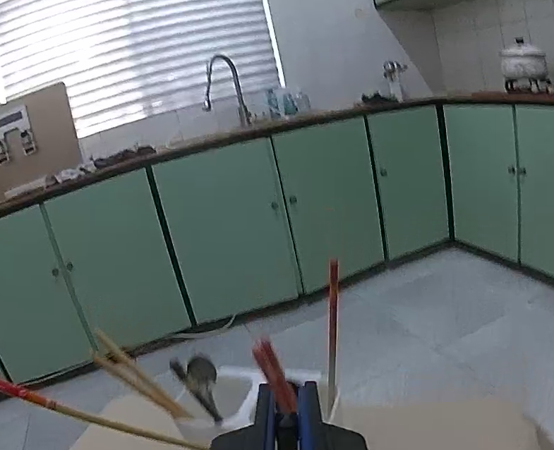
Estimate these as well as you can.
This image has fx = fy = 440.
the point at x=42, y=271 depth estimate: 1.51 metres.
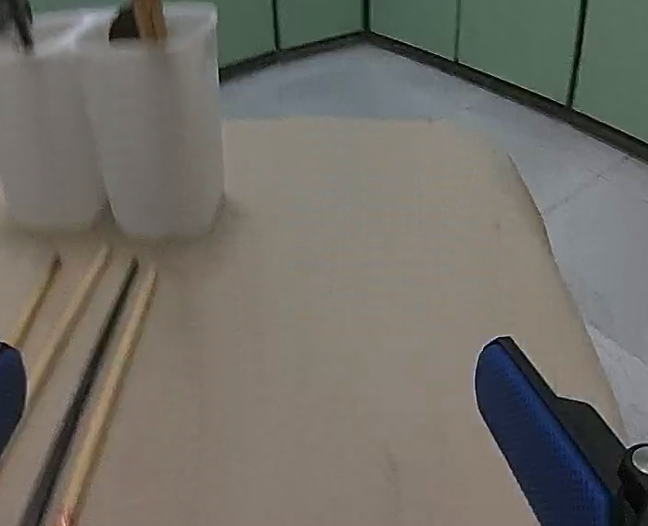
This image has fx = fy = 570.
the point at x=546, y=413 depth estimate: 0.09 metres.
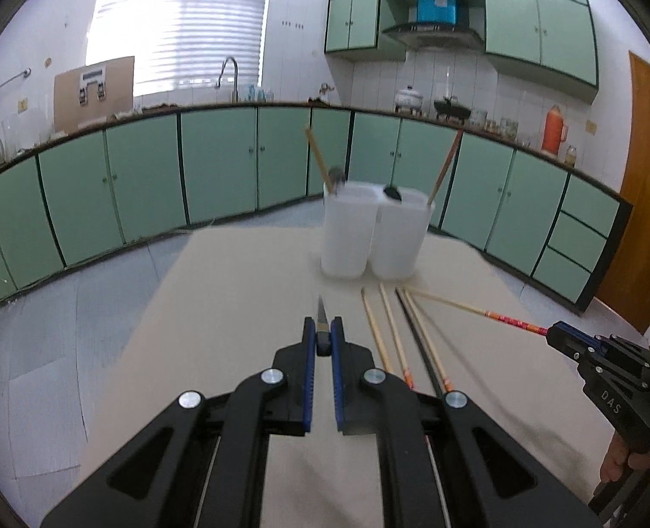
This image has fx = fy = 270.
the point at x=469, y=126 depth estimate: 1.38 metres.
